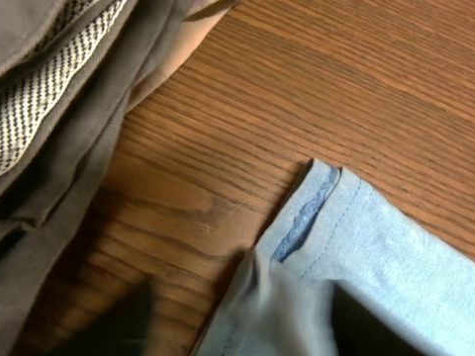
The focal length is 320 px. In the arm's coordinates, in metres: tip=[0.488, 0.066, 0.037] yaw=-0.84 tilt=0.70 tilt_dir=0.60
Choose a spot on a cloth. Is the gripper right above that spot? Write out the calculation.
Cloth: at (339, 238)
Going straight down, the gripper lands at: (228, 281)
Gap right in the image ≈ 0.048 m
Gap up in the image ≈ 0.019 m
Image right, in the arm's axes = (cos(yaw), sin(yaw)) = (cos(-0.84), sin(-0.84)) = (0.667, -0.745)
Image up, in the arm's axes = (-sin(yaw), cos(yaw)) = (0.745, 0.667)
Move = gap right × image right + gap up × image up = 0.048 × (0.667, -0.745) + 0.019 × (0.745, 0.667) = (0.046, -0.023) m
Target = tip + move = (0.488, 0.066) + (0.046, -0.023) = (0.534, 0.043) m
Distance to move = √(0.046² + (-0.023)²) = 0.051 m
Lined up (within 0.02 m)? 0.051 ≥ 0.02, so no
